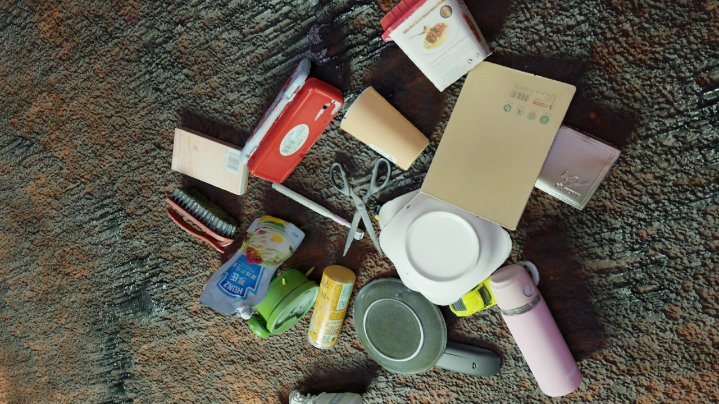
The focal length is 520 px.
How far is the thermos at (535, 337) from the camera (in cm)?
77.3
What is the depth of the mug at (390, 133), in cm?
78.3
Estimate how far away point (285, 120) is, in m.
0.808
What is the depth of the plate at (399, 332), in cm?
88.2
